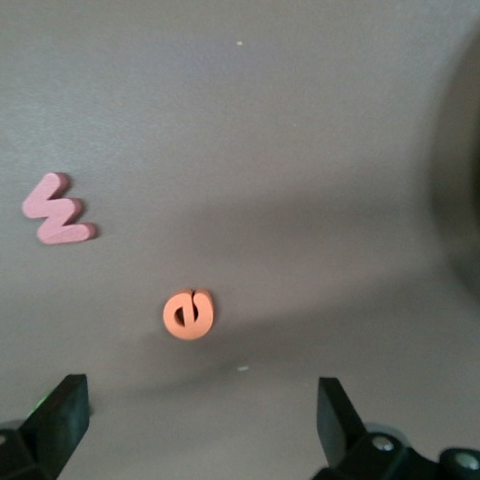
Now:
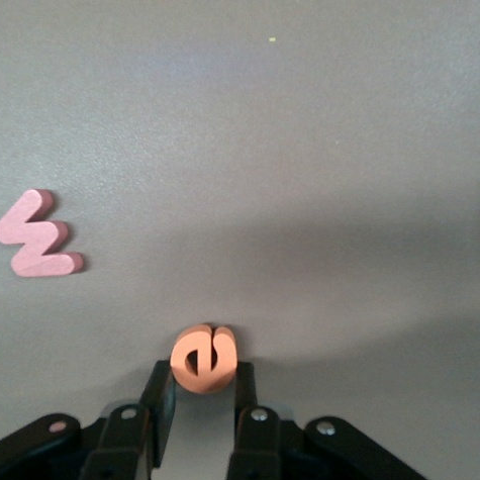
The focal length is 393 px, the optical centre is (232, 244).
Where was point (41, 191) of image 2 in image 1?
[58, 174]
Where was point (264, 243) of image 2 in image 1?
[240, 208]
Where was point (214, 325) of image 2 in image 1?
[203, 276]
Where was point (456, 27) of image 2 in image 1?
[385, 30]
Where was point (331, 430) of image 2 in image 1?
on the gripper
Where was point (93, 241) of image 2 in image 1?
[102, 212]
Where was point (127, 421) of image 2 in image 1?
on the gripper
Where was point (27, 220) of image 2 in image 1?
[48, 198]
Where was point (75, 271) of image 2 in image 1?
[89, 237]
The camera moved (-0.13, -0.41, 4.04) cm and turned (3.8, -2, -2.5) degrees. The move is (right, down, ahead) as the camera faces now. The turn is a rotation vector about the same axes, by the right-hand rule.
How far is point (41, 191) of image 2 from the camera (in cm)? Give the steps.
Same point in image 1: (58, 174)
Lens distortion: small
Corrected for the turn = (58, 174) rotated by (-3.8, 2, 2.5) degrees = (78, 194)
Parallax in x = 78 - 41 = 37 px
Pixels from centre = 78 - 232 = -154 px
Depth = (focal length * move right - pixels from centre * move ahead) / parallax = (393 * (-0.13) - (-154) * 4.04) / 37 = (-51.09 - (-622.16)) / 37 = 571.07 / 37 = 15.4 cm
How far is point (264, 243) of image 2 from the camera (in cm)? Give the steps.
Same point in image 1: (240, 208)
Lens distortion: small
Corrected for the turn = (240, 208) rotated by (-3.8, 2, 2.5) degrees = (255, 235)
Parallax in x = 255 - 264 = -9 px, too small to triangulate
Depth ≈ 15.6 cm
